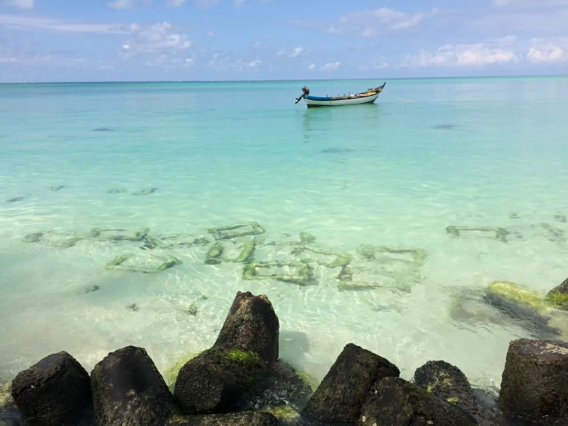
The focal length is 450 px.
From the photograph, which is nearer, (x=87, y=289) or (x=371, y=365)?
(x=371, y=365)

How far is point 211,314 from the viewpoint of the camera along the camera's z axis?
19.1 ft

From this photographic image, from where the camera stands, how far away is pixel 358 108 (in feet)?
138

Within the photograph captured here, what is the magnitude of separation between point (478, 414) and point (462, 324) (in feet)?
6.94

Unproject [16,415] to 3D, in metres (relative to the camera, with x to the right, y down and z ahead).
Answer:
(-2.18, 1.65, 3.64)

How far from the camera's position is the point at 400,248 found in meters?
7.85

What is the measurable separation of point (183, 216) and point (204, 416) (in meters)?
7.15

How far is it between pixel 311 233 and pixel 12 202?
7706mm

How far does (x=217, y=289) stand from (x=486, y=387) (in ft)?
12.2

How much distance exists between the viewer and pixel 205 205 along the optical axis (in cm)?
1075

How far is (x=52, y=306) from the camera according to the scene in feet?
20.1

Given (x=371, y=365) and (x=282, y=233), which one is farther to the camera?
(x=282, y=233)

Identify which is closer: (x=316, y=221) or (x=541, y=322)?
(x=541, y=322)

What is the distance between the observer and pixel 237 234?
8641 millimetres

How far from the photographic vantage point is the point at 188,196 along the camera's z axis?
11570mm

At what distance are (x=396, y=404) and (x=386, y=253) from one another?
5.00 metres

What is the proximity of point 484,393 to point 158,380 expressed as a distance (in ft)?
9.25

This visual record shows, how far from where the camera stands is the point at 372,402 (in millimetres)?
2996

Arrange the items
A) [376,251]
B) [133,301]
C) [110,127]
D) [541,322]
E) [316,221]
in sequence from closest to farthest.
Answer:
[541,322]
[133,301]
[376,251]
[316,221]
[110,127]

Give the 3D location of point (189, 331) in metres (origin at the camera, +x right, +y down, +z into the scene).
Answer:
(-1.15, 1.45, 5.43)

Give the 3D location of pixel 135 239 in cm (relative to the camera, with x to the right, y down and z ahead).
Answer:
(-284, 51, 852)

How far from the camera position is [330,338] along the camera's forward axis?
207 inches

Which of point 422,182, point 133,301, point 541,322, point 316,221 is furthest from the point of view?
point 422,182
